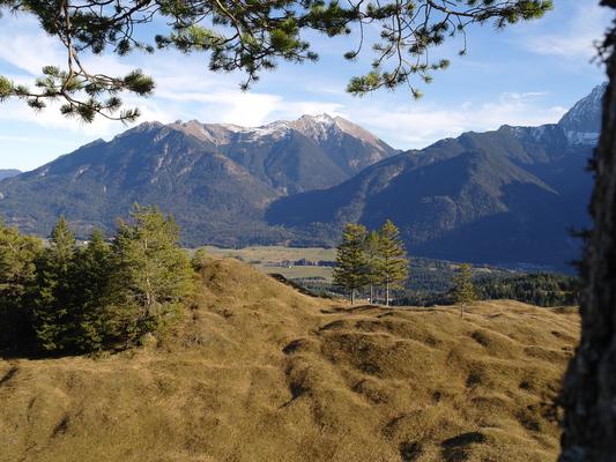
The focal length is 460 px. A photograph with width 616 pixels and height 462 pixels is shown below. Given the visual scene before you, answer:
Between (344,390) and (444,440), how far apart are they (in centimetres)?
1052

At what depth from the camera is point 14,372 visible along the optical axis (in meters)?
44.7

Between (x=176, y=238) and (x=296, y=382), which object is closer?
(x=296, y=382)

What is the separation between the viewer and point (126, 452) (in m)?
36.0

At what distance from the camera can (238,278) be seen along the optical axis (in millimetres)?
67537

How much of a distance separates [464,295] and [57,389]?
51.3 m

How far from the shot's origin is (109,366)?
46039 mm

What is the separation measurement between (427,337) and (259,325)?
19830mm

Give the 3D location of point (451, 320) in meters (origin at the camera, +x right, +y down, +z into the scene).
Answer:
(17.50, 10.96, 56.55)

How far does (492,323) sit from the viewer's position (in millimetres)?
58111

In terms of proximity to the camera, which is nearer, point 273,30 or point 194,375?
point 273,30

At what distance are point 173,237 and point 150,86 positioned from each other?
48.0 meters

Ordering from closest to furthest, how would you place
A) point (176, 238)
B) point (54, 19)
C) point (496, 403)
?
point (54, 19) → point (496, 403) → point (176, 238)

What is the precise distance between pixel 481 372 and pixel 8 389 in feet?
146

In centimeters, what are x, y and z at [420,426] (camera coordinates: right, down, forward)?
(925, 1619, 3817)

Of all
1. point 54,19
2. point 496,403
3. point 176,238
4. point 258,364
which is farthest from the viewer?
point 176,238

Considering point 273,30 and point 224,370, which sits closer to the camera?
point 273,30

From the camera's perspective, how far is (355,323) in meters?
56.2

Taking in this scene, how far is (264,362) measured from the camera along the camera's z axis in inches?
1935

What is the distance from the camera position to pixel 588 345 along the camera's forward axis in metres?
4.39

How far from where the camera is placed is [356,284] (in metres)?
78.9

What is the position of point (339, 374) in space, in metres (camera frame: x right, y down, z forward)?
(3.14, 14.57, 46.64)

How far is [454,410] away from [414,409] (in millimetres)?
3399
